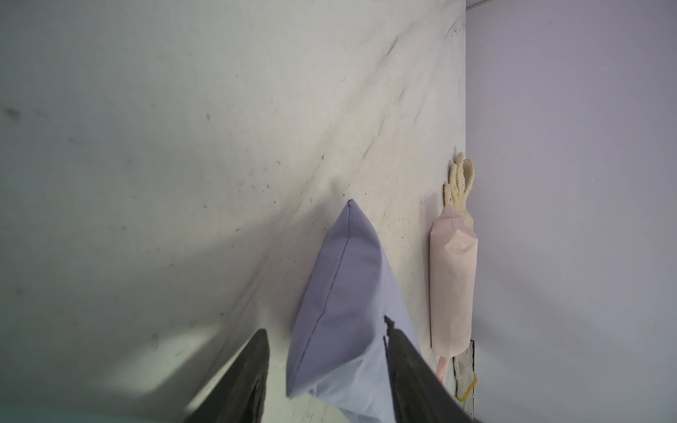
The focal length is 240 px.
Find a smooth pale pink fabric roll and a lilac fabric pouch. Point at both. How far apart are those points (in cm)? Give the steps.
Smooth pale pink fabric roll: at (452, 235), depth ≈ 25.2 cm
Lilac fabric pouch: at (337, 366), depth ≈ 9.6 cm
Offset across the image ≈ 12.9 cm
Depth offset = 25.2 - 9.6 = 15.6 cm
Distance = √(offset across the image² + depth offset²) = √(12.9² + 15.6²) = 20.2 cm
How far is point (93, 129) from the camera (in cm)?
6.1
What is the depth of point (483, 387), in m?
0.644
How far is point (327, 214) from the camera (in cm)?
13.5
